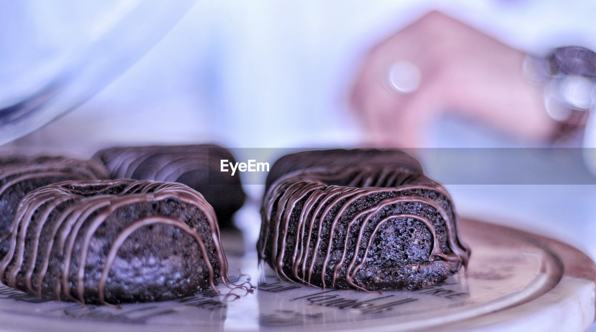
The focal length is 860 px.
Query: Estimate depth: the chocolate cake near (359, 223). No need to be exact.
Result: 32 centimeters
Query: How long is the chocolate cake near (359, 223) in reality? No need to be exact.
Result: 8 centimeters
